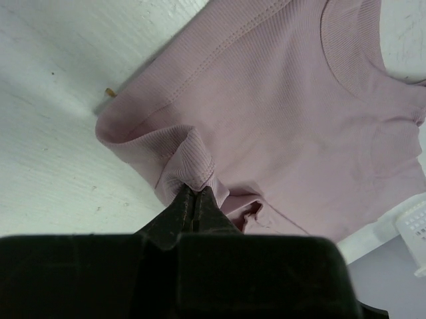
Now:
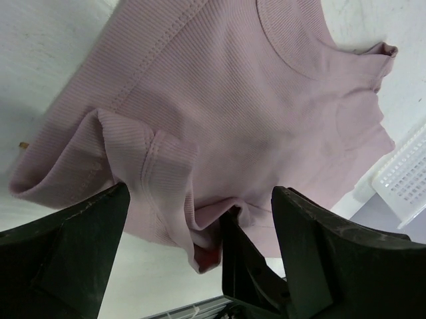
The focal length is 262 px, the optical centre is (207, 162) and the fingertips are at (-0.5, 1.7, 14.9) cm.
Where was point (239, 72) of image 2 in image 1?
[293, 75]
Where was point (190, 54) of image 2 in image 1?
[255, 50]
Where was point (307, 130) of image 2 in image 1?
[341, 147]
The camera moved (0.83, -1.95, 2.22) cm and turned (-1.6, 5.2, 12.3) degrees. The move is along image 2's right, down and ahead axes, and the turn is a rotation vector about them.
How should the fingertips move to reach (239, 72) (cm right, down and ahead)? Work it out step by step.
Same point in image 1: (293, 75)
Lens distortion: small
Without the rotation = (293, 75) rotated by (1.6, -5.2, -12.3) degrees = (247, 55)
Parallax in y = 55 - 72 = -17 px
Pixels from centre = 55 - 162 = -107 px
Depth = (focal length * move down - pixels from centre * move ahead) / parallax = (262 * (-1.95) - (-107) * 2.22) / (-17) = (-510.9 - (-237.54)) / (-17) = -273.36 / (-17) = 16.1 cm
Right of the camera = (x - centre x) * depth / focal length = (239 - 207) * 16.1 / 262 = 2.0 cm
Down from the camera = (y - centre y) * depth / focal length = (72 - 162) * 16.1 / 262 = -5.5 cm
Offset = (right, down, depth) - fingertips = (2.0, -5.5, 16.1) - (-0.5, 1.7, 14.9) = (2.5, -7.2, 1.2) cm
Would closing now pinch that exact spot? no
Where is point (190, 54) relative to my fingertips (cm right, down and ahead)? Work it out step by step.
Same point in image 1: (255, 50)
Lens distortion: small
Without the rotation = (255, 50) rotated by (1.6, -5.2, -12.3) degrees = (206, 37)
Parallax in y = 37 - 54 = -17 px
Pixels from centre = 37 - 162 = -125 px
Depth = (focal length * move down - pixels from centre * move ahead) / parallax = (262 * (-1.95) - (-125) * 2.22) / (-17) = (-510.9 - (-277.5)) / (-17) = -233.4 / (-17) = 13.7 cm
Right of the camera = (x - centre x) * depth / focal length = (190 - 207) * 13.7 / 262 = -0.9 cm
Down from the camera = (y - centre y) * depth / focal length = (54 - 162) * 13.7 / 262 = -5.6 cm
Offset = (right, down, depth) - fingertips = (-0.9, -5.6, 13.7) - (-0.5, 1.7, 14.9) = (-0.4, -7.3, -1.2) cm
Would closing now pinch that exact spot? no
